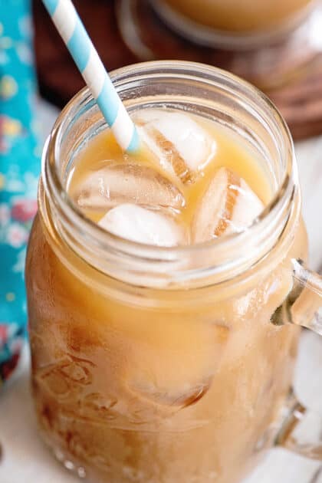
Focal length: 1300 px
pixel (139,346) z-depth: 14.3 inches
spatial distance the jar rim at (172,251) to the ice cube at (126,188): 1.6 inches
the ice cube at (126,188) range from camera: 14.7 inches
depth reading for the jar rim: 13.3 inches
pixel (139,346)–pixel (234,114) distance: 3.1 inches
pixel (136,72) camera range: 15.2 inches
